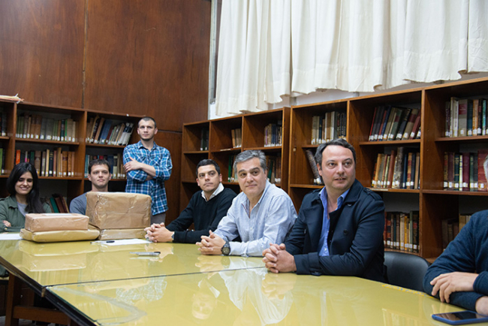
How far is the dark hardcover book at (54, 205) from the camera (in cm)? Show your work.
Opposite edges: (50, 197), (56, 212)
True size ≈ 18.6 cm
Apparent size = √((56 − 50)² + (212 − 197)²) = 16 px
Focal length ≈ 420 px
Distance = focal length × true size ÷ apparent size = 420 × 18.6 ÷ 16 = 488.3 cm
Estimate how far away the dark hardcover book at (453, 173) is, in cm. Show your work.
Opposite edges: (453, 152), (453, 189)
True size ≈ 26.6 cm
Apparent size = 189 − 152 = 37 px
Distance = focal length × true size ÷ apparent size = 420 × 26.6 ÷ 37 = 301.9 cm
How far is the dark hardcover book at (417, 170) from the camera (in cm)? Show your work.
Opposite edges: (418, 152), (416, 189)
True size ≈ 27.9 cm
Apparent size = √((418 − 416)² + (189 − 152)²) = 37 px
Distance = focal length × true size ÷ apparent size = 420 × 27.9 ÷ 37 = 316.7 cm
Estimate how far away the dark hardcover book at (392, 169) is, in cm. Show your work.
Opposite edges: (393, 150), (389, 188)
True size ≈ 30.2 cm
Apparent size = √((393 − 389)² + (188 − 150)²) = 38 px
Distance = focal length × true size ÷ apparent size = 420 × 30.2 ÷ 38 = 333.8 cm
